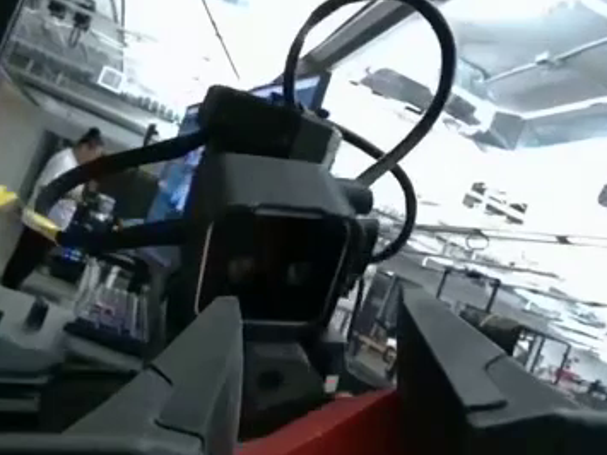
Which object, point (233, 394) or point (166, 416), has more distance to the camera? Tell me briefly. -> Point (233, 394) is the farther one.
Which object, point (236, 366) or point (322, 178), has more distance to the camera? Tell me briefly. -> Point (322, 178) is the farther one.
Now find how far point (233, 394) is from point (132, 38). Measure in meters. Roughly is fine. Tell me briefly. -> roughly 4.65m
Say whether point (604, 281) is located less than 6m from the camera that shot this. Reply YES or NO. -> YES
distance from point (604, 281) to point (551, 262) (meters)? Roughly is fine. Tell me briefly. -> It comes to 0.37m.
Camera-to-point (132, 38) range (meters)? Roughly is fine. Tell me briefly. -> The depth is 4.27m.
